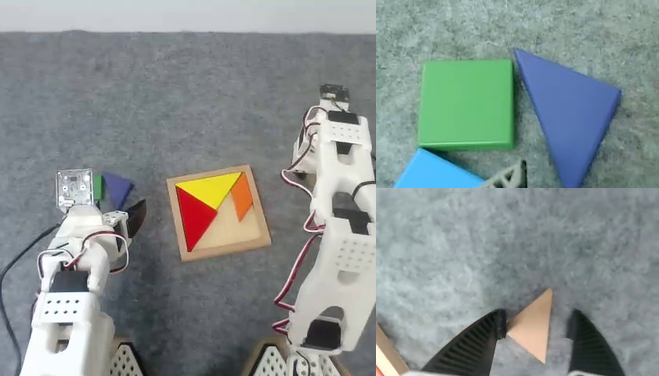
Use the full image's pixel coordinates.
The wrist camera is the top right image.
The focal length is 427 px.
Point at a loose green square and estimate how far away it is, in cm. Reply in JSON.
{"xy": [465, 104], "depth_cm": 16.1}
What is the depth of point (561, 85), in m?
0.168
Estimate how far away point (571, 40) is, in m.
0.189
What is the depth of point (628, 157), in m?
0.168
